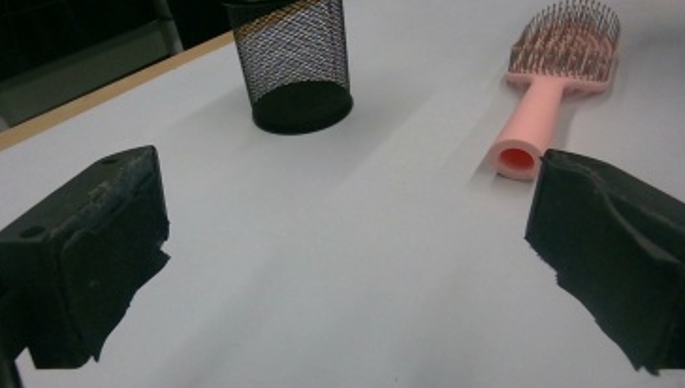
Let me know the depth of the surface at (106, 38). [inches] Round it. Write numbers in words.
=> sixty-one inches
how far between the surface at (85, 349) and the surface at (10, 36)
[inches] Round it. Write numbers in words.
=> sixty-nine inches
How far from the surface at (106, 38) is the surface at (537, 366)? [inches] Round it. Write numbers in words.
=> seventy-three inches
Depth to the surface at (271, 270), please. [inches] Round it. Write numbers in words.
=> eight inches
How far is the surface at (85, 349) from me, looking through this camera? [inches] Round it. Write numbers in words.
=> three inches
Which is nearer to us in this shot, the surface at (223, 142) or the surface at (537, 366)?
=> the surface at (537, 366)
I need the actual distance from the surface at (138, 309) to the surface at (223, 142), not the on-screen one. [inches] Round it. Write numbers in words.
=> six inches
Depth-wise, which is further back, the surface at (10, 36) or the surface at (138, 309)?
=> the surface at (10, 36)
